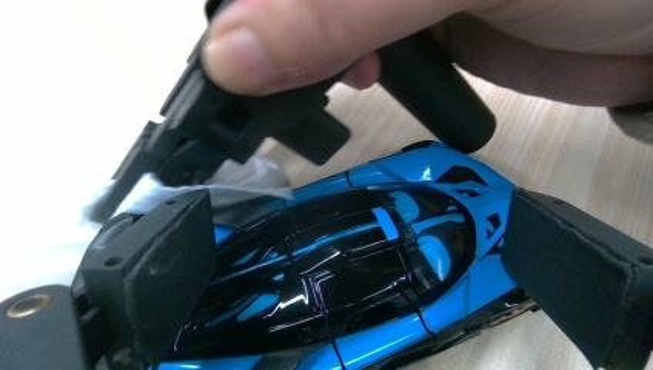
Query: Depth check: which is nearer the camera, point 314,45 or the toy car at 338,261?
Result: Point 314,45
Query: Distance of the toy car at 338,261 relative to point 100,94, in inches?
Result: 7.1 in
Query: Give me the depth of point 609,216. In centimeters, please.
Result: 13.8 cm
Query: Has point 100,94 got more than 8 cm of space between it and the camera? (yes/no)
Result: Yes
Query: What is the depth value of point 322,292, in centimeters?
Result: 9.5 cm
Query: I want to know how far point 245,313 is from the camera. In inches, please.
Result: 3.3 in
